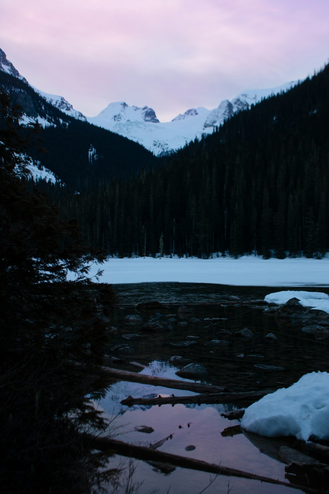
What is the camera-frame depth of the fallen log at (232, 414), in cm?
471.9
